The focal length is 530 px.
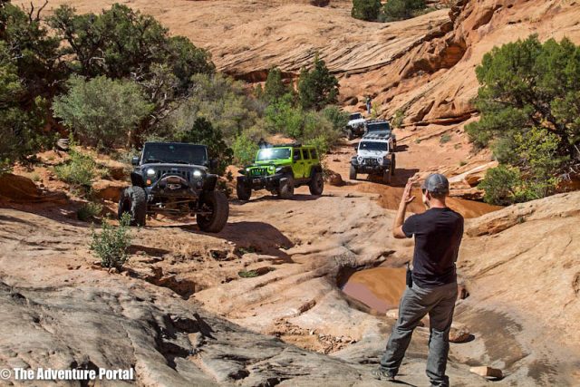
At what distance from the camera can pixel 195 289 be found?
837cm

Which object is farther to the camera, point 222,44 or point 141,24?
point 222,44

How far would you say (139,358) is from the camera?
3680 mm

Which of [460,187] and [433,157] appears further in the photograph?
[433,157]

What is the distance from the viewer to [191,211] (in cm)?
1123

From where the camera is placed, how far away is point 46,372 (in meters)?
2.98

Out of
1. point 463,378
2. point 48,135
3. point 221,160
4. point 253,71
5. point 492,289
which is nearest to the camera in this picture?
point 463,378

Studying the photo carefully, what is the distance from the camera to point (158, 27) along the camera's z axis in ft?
114

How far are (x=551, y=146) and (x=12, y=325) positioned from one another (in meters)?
18.6

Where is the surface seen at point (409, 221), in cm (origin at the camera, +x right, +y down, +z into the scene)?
(99, 23, 436)

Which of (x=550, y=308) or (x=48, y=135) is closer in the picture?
(x=550, y=308)

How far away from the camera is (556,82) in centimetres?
1958

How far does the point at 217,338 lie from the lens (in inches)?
211

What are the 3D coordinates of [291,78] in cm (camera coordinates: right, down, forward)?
(14, -1214, 5553)

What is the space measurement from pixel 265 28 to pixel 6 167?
53.5m

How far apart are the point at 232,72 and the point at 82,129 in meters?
36.6

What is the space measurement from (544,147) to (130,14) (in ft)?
88.8

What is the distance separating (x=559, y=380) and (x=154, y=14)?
2728 inches

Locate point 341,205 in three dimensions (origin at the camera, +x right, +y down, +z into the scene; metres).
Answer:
(1.61, 0.37, 16.58)

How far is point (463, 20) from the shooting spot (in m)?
40.1

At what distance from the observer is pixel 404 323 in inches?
173

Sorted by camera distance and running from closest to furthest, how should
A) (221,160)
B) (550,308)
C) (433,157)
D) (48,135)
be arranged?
(550,308) → (48,135) → (221,160) → (433,157)

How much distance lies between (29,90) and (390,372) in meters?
27.3
